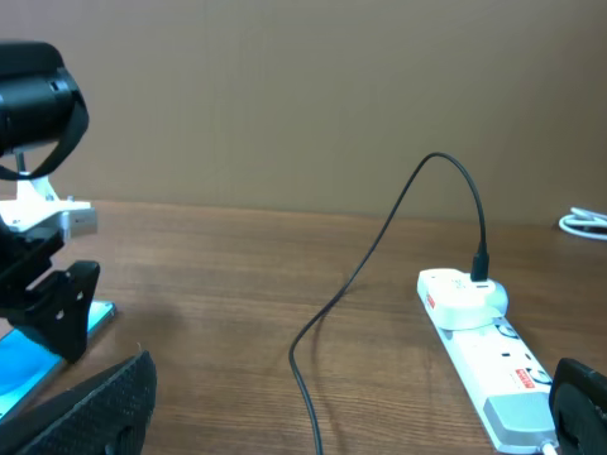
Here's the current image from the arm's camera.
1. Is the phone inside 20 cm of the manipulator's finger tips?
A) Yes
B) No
B)
